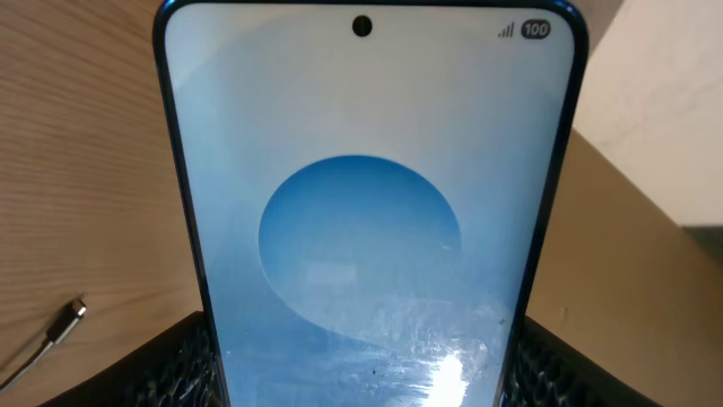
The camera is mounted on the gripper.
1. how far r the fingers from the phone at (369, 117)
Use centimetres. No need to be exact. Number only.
6
